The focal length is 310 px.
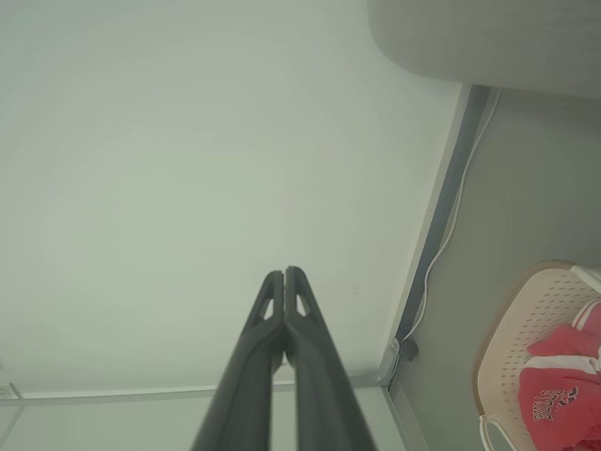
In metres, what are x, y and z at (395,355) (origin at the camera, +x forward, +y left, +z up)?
(0.984, -0.303, -0.417)

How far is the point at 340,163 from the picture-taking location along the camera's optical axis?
736 millimetres

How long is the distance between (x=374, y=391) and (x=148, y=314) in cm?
79.8

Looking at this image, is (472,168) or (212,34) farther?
(472,168)

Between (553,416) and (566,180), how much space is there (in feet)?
1.207

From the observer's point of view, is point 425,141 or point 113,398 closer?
point 425,141

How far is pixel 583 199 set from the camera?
499mm

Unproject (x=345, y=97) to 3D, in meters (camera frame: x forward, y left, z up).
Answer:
(0.679, -0.092, 0.269)

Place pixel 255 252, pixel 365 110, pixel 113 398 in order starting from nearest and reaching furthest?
pixel 365 110 → pixel 255 252 → pixel 113 398

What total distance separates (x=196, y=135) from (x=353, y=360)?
2.737 feet

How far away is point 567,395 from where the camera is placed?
1.262 ft

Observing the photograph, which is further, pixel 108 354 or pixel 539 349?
pixel 108 354

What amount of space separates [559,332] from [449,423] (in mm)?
507

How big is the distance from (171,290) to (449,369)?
0.762 meters

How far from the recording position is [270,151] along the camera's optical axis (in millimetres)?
697

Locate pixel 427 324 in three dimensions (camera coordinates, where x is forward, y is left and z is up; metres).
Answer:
(0.909, -0.369, -0.291)

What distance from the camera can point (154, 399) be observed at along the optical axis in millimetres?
965

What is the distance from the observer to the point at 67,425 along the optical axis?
86.0 cm

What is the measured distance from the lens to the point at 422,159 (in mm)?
766

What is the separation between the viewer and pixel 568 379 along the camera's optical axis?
15.94 inches

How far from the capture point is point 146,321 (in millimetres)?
838

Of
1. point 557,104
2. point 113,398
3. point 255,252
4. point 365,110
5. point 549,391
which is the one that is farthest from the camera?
point 113,398

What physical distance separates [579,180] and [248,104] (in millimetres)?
593
